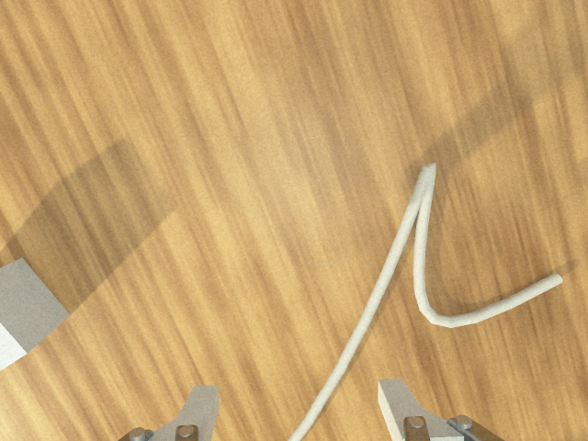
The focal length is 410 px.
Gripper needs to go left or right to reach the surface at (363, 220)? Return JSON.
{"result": "right"}
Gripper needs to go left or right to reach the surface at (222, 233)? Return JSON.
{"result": "left"}
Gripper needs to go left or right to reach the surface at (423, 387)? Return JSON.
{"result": "right"}
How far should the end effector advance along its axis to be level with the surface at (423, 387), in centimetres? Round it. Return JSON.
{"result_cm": 5}
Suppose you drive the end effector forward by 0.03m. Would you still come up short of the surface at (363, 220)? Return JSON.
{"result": true}
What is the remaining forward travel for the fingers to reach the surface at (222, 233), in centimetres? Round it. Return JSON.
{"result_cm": 5}
